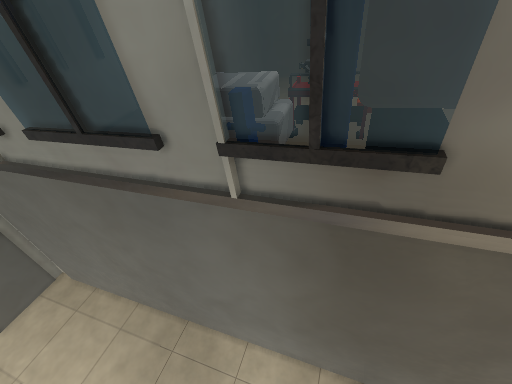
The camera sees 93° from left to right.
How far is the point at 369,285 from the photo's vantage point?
101.8 cm

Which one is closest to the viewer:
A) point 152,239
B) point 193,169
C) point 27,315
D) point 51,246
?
point 193,169

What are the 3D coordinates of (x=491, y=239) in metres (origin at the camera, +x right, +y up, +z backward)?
(0.669, -0.135, -0.690)

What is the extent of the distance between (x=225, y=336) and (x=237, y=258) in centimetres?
127.8

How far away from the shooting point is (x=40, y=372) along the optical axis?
81.71 inches

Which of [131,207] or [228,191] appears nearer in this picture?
[228,191]

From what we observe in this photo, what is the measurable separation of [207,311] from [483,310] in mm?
1672

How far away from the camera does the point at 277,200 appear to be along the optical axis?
90.7cm

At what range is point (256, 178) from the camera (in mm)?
906

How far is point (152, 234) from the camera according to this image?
4.580 ft

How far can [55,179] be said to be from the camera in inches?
53.55

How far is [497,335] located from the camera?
94.5cm

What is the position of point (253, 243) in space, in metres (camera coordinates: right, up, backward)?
(-0.011, -0.235, -1.110)

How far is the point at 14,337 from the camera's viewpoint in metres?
2.34

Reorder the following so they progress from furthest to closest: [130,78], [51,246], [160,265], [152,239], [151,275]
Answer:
[51,246]
[151,275]
[160,265]
[152,239]
[130,78]

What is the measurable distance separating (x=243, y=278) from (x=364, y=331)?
27.24 inches

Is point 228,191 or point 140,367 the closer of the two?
point 228,191

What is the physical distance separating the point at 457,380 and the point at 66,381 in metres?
2.77

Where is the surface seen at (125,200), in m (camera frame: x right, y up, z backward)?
(-0.674, -0.044, -1.255)

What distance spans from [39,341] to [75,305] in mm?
367

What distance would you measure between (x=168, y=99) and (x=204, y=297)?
1.42 meters

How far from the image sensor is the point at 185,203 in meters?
1.09

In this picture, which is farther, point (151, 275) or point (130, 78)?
point (151, 275)
